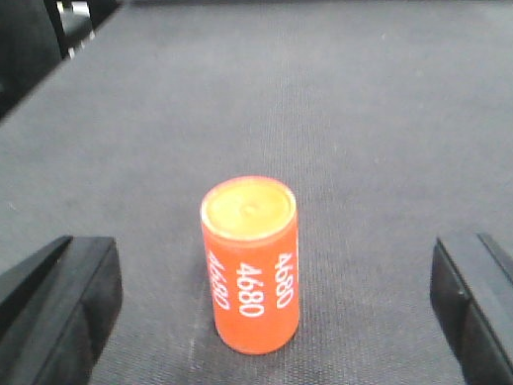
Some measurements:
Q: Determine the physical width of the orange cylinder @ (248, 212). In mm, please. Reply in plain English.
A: 42 mm, roughly.
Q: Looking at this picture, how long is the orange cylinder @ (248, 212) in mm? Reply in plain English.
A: Estimated 86 mm.
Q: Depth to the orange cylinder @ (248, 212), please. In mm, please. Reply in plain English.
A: It's roughly 222 mm from the lens.
